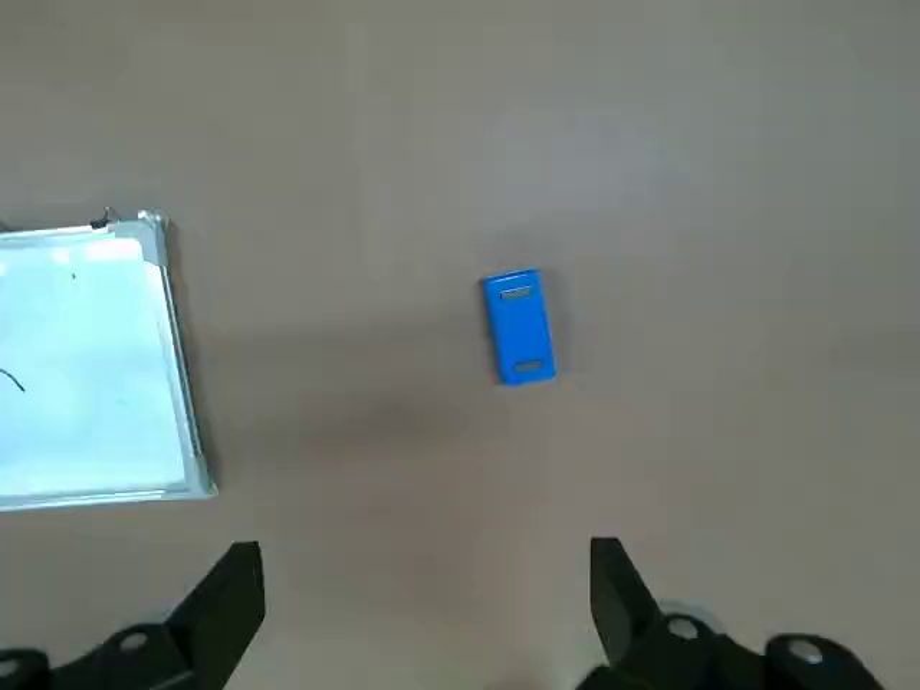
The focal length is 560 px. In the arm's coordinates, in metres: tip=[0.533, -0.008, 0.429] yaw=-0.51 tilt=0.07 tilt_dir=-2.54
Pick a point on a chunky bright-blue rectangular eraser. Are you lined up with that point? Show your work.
Chunky bright-blue rectangular eraser: pixel (515, 305)
Where the gripper would land: (467, 328)
Error right in the image ≈ 0.047 m
Error up in the image ≈ 0.026 m
Image right, in the arm's axes = (cos(yaw), sin(yaw)) = (cos(-0.51), sin(-0.51)) = (0.873, -0.488)
Image up, in the arm's axes = (-sin(yaw), cos(yaw)) = (0.488, 0.873)
Move = error right × image right + error up × image up = 0.047 × (0.873, -0.488) + 0.026 × (0.488, 0.873) = (0.054, 0.000) m
Target = tip + move = (0.533, -0.008) + (0.054, 0.000) = (0.587, -0.008) m
Distance to move = √(0.054² + 0.000²) = 0.054 m
Lined up (within 0.02 m)? 0.054 ≥ 0.02, so no
